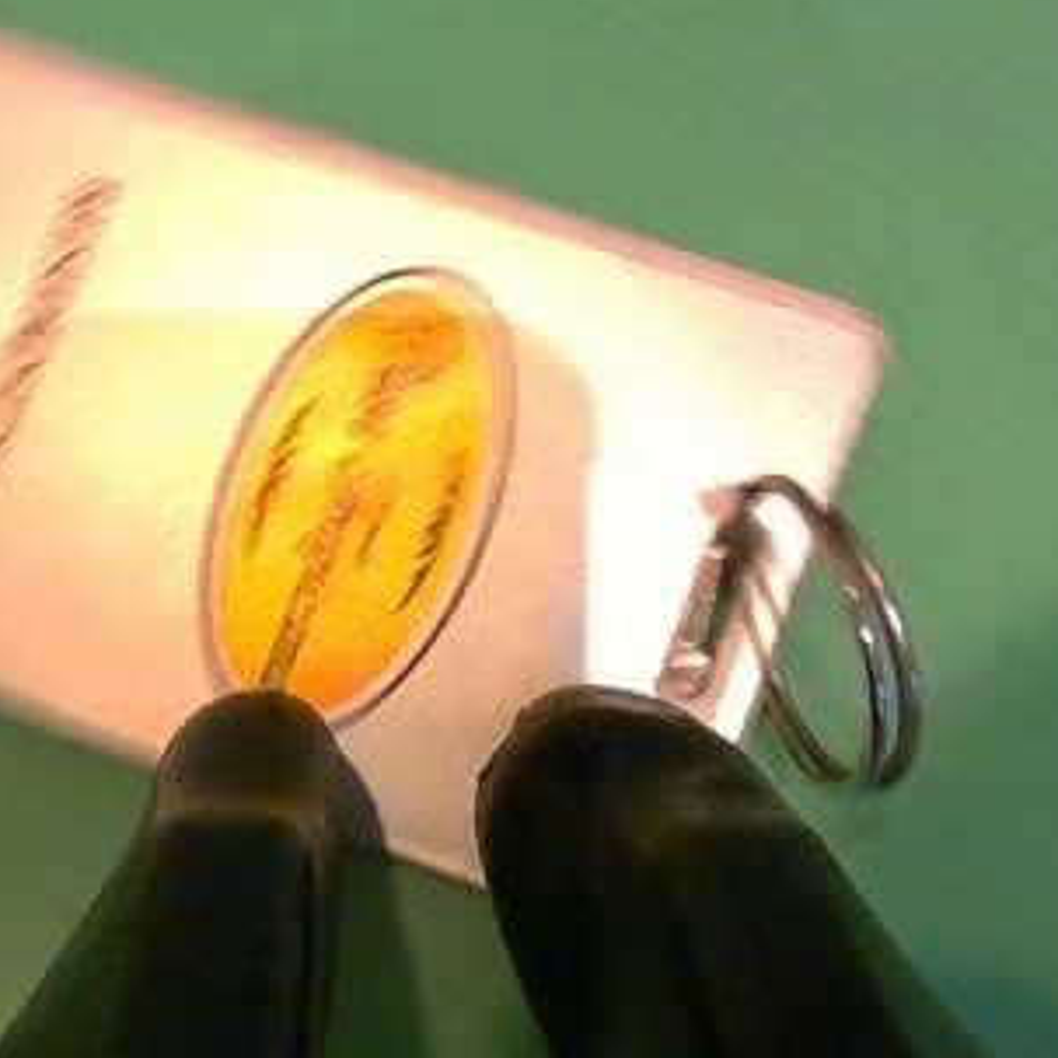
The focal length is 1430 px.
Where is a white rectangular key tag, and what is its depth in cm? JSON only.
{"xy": [288, 448], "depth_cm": 11.1}
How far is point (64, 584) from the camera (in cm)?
11.0
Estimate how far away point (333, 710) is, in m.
0.107
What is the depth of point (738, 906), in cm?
7.3
